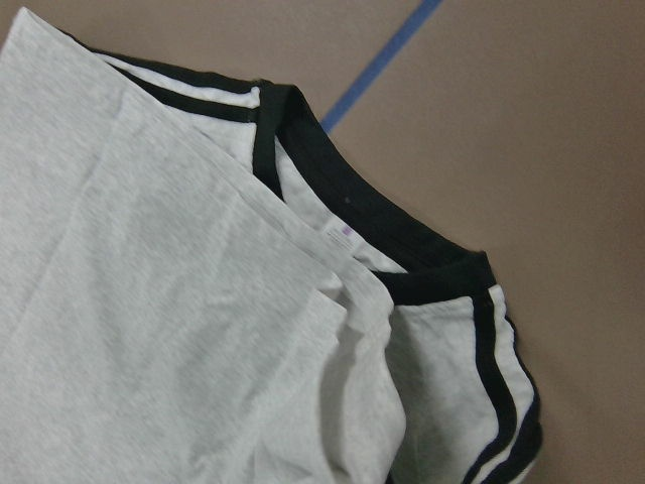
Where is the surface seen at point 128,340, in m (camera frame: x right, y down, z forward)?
(-0.141, 0.072, 0.337)

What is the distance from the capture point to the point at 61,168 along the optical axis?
0.362m

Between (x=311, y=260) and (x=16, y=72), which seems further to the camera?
(x=16, y=72)

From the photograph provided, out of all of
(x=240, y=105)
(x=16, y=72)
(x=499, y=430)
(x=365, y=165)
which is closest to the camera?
(x=499, y=430)

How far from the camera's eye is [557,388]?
0.853 feet

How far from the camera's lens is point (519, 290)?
0.268m

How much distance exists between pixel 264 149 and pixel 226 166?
1.23 inches

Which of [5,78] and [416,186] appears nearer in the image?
[416,186]

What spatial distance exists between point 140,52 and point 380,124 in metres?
0.191

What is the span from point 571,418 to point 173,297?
0.259 meters

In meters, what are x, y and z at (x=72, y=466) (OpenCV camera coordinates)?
(-0.187, 0.168, 0.346)

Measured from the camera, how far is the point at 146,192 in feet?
1.110

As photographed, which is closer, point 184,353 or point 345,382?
point 345,382

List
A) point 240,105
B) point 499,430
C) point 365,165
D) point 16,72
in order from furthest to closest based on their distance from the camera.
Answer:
point 16,72, point 240,105, point 365,165, point 499,430

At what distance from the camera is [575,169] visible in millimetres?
263

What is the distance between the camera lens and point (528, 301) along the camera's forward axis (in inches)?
10.50

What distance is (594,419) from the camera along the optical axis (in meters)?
0.254

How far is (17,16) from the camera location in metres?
0.368

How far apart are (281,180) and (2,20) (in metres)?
0.293

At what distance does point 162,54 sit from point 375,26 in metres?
0.157

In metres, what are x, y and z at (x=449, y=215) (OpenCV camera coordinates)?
(0.076, -0.015, 0.281)

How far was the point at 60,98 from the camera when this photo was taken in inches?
14.34

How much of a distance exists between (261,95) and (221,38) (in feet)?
0.182
